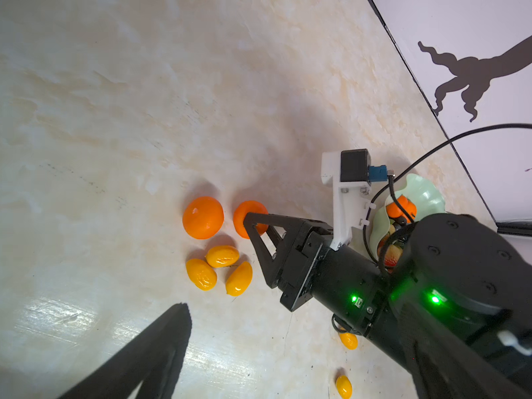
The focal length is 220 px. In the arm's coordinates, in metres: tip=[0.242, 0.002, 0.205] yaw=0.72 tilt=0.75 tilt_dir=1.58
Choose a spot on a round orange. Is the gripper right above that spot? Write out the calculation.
Round orange: pixel (248, 206)
Spot straight below the gripper: (202, 248)
Error right in the image ≈ 0.047 m
Error up in the image ≈ 0.045 m
Image right, in the arm's axes = (cos(yaw), sin(yaw)) = (cos(0.72), sin(0.72)) = (0.752, 0.659)
Image up, in the arm's axes = (-sin(yaw), cos(yaw)) = (-0.659, 0.752)
Move = error right · image right + error up · image up = 0.047 · (0.752, 0.659) + 0.045 · (-0.659, 0.752) = (0.006, 0.065) m
Goal = tip + move = (0.242, 0.002) + (0.006, 0.065) = (0.248, 0.067) m
Length of the move = √(0.006² + 0.065²) = 0.065 m
Lined up (within 0.02 m)? 0.065 ≥ 0.02, so no
